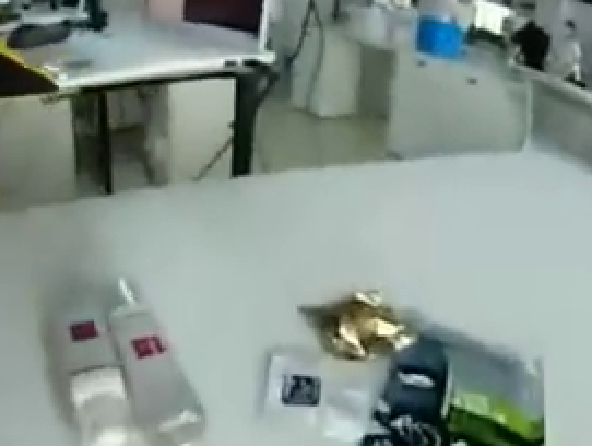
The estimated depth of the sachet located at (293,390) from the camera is twenty-five centimetres.
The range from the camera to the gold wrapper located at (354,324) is thirty-one centimetres.
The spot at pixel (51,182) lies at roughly one hundred sixty-six centimetres from the camera.
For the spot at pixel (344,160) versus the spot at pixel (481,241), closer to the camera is the spot at pixel (481,241).
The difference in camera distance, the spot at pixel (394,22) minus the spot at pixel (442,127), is forty centimetres.
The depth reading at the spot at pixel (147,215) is forty-two centimetres.
